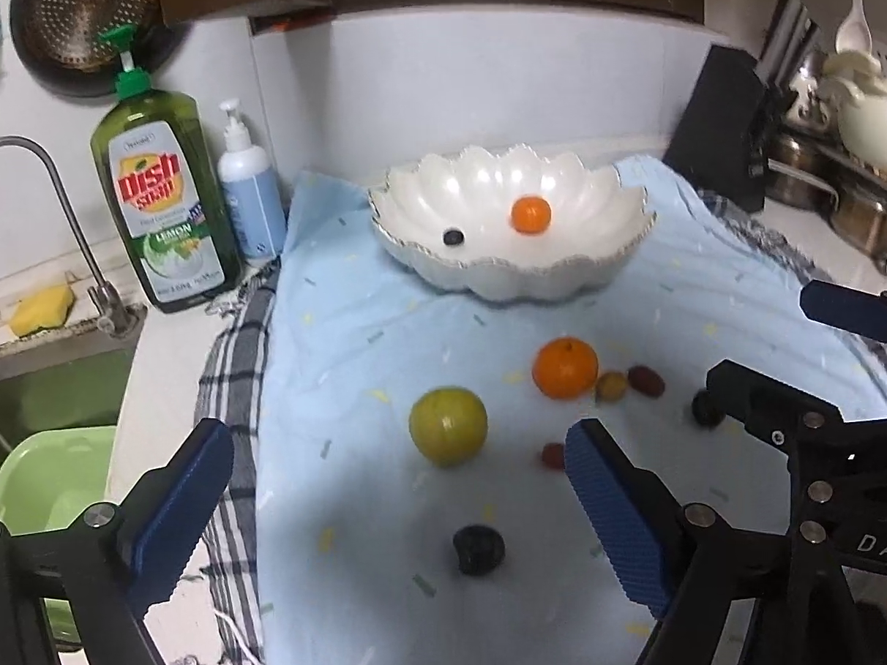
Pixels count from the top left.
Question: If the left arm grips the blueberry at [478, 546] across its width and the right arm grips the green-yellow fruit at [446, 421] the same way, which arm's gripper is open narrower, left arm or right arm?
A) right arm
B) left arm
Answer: B)

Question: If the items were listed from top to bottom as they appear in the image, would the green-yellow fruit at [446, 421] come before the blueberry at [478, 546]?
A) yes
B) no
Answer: A)

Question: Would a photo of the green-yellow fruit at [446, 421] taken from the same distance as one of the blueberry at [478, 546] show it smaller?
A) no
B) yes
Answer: A)

